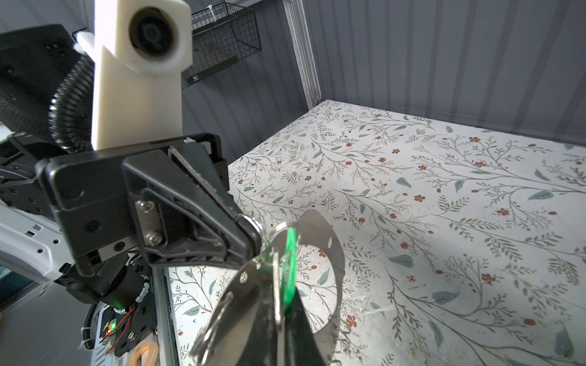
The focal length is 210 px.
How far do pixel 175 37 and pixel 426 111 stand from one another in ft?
2.092

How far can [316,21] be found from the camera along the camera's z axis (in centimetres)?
67.7

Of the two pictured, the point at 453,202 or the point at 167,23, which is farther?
the point at 453,202

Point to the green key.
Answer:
(290, 253)

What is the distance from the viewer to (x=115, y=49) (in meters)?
0.087

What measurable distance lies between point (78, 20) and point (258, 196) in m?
0.544

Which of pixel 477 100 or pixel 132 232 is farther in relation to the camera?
pixel 477 100

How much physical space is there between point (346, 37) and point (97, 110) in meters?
0.696

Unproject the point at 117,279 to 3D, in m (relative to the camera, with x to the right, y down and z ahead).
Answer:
(-0.304, 0.175, 0.378)

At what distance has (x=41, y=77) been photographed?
0.426 ft

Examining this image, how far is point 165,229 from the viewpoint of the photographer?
0.119 meters

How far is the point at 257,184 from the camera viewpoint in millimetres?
567

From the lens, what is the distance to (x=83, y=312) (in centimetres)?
44.5

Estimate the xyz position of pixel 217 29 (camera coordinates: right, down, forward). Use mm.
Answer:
(-185, -398, 586)

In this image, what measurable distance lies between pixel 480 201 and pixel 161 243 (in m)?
0.451

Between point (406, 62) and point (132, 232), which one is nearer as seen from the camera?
point (132, 232)

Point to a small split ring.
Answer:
[257, 226]

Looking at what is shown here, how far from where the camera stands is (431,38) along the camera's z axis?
1.497ft

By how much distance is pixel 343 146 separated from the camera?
56.4 cm
